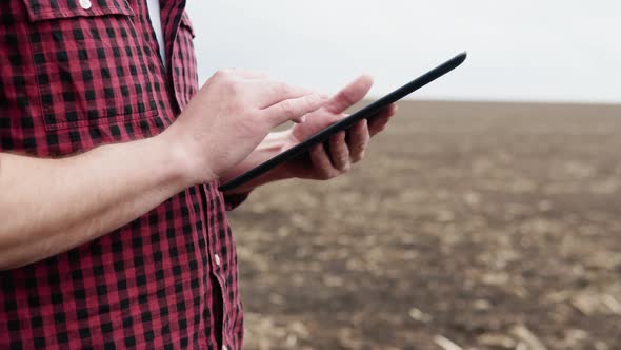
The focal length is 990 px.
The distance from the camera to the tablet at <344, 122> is 841 mm.
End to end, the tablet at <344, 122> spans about 235 mm.
